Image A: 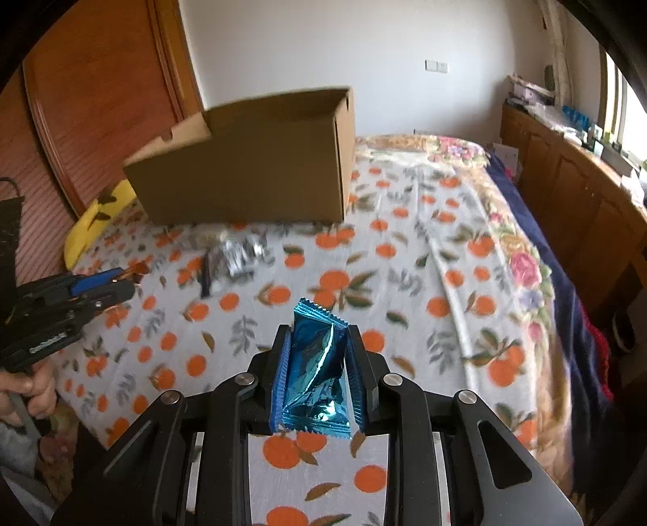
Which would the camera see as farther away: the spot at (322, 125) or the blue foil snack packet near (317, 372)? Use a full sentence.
Between the spot at (322, 125) and the blue foil snack packet near (317, 372), the object deeper in the scene is the spot at (322, 125).

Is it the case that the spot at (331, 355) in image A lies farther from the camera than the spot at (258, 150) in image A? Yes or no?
no

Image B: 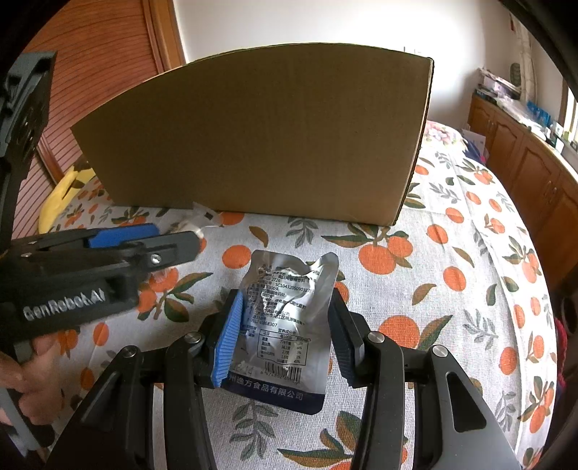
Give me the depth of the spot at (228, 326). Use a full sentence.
Along the camera's viewing axis, the spot at (228, 326) is 85 mm out.

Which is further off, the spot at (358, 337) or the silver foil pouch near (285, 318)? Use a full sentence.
Of the spot at (358, 337) and the silver foil pouch near (285, 318), the one with the larger depth is the silver foil pouch near (285, 318).

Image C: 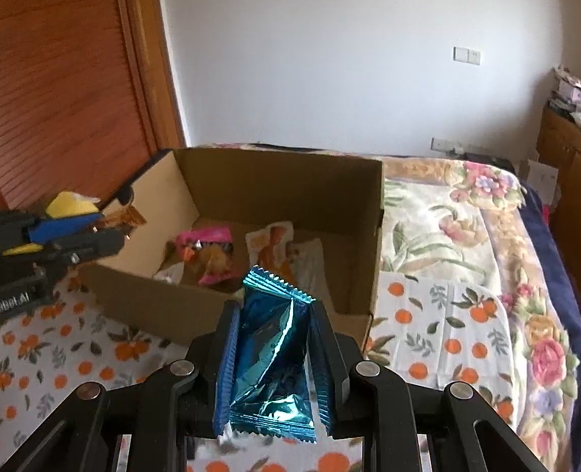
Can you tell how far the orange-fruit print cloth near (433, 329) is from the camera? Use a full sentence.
Seen from the camera, the orange-fruit print cloth near (433, 329) lies at a depth of 316 mm.

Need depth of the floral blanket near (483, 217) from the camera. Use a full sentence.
The floral blanket near (483, 217) appears at a camera distance of 878 mm.

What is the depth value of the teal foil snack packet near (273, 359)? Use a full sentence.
In camera coordinates, the teal foil snack packet near (273, 359) has a depth of 100 mm.

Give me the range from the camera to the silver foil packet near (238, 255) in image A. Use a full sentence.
The estimated depth of the silver foil packet near (238, 255) in image A from the camera is 240 mm.

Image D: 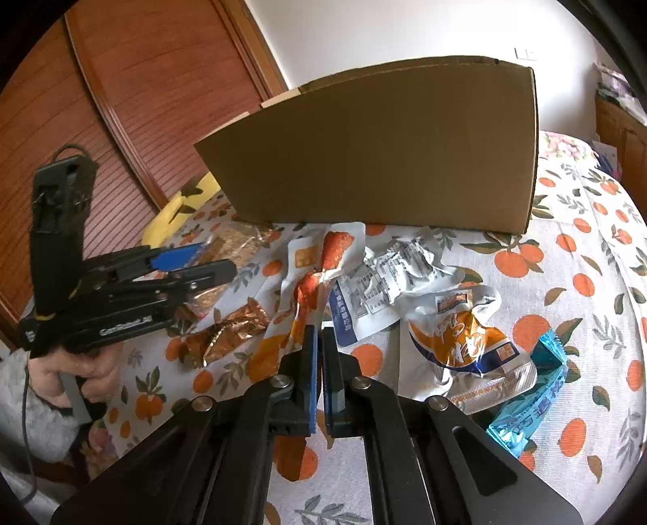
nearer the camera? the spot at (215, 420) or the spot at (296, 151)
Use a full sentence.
The spot at (215, 420) and the spot at (296, 151) differ in depth, and the closer of them is the spot at (215, 420).

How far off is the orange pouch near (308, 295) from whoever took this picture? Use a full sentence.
The orange pouch near (308, 295) sits 160 mm from the camera.

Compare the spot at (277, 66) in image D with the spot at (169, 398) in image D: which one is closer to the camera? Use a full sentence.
Between the spot at (169, 398) in image D and the spot at (277, 66) in image D, the nearer to the camera turns out to be the spot at (169, 398) in image D.

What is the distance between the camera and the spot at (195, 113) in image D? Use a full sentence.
Seen from the camera, the spot at (195, 113) in image D lies at a depth of 715 mm.

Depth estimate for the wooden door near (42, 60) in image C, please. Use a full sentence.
In camera coordinates, the wooden door near (42, 60) in image C has a depth of 572 mm.

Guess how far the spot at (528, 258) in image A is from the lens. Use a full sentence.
The spot at (528, 258) in image A is at a depth of 505 mm.

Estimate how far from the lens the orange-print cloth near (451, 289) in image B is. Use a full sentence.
The depth of the orange-print cloth near (451, 289) in image B is 116 mm.

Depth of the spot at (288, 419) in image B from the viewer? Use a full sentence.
The distance from the camera to the spot at (288, 419) in image B comes out to 84 mm.

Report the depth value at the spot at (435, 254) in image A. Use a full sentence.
The distance from the camera to the spot at (435, 254) in image A comes out to 232 mm.

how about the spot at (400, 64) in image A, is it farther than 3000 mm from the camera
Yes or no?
no

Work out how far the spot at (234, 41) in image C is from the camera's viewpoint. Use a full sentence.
The spot at (234, 41) in image C lies at roughly 1714 mm from the camera.

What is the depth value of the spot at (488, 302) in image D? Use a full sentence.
The camera is separated from the spot at (488, 302) in image D by 113 mm.

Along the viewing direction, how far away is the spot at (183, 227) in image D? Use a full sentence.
The camera is separated from the spot at (183, 227) in image D by 398 mm.

